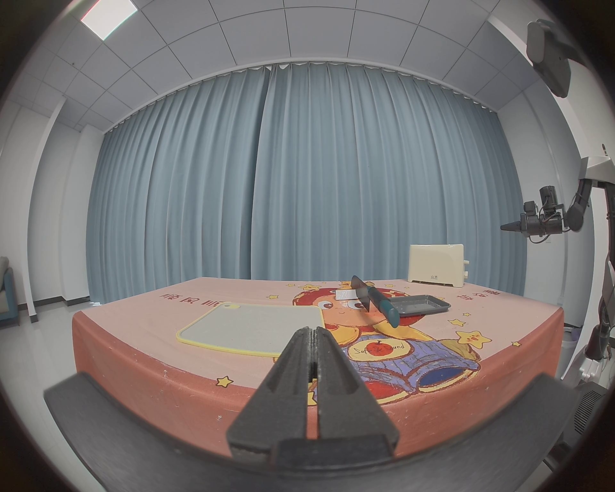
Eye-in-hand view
### Which of the point at (437, 286) or the point at (243, 129) is the shorter distance from the camera?
the point at (437, 286)

### Distance from camera: which is greater, the point at (214, 255) or the point at (316, 323)?
It's the point at (214, 255).

### Less than 0.6 meters from the camera: is that where the point at (204, 126) is?
no

### I want to know how far the point at (347, 151) is from the camera. I need it in meters. Round it.
It's about 1.2 meters away.

